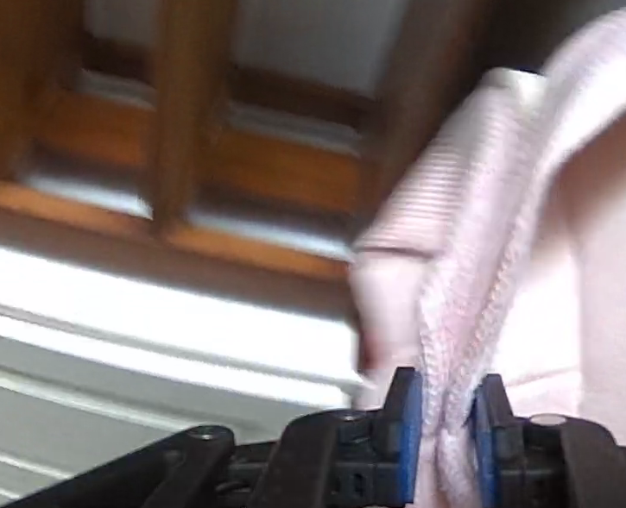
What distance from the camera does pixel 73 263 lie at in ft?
2.247

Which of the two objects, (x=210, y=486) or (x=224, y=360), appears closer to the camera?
(x=210, y=486)

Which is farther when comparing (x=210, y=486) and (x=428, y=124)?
(x=428, y=124)

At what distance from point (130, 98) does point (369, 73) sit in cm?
31.4

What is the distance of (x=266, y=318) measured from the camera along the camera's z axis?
2.330 feet

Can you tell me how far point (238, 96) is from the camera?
815 mm

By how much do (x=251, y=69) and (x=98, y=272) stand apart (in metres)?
0.306

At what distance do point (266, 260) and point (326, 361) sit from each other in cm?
12.4

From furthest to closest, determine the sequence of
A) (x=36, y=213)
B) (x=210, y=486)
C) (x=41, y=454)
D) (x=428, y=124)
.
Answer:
(x=41, y=454), (x=36, y=213), (x=428, y=124), (x=210, y=486)

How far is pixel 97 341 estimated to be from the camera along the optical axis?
65.2cm

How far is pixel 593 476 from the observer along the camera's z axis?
0.072 metres

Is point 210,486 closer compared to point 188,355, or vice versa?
point 210,486

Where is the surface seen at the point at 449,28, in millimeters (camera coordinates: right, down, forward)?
(89, -154, 420)

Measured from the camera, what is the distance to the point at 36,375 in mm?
660

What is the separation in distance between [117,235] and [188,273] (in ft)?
0.283

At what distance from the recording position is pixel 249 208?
74.5cm

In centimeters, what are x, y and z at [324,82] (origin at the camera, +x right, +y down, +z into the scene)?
(1.0, -21.0, 78.9)

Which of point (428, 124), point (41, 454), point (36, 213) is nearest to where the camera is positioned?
point (428, 124)

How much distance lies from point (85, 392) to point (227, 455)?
2.083 feet

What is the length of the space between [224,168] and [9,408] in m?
0.391

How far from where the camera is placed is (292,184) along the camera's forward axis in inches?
30.82

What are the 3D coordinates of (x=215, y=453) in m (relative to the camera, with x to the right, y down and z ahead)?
(-0.014, 0.026, 0.084)

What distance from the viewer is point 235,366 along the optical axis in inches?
26.07
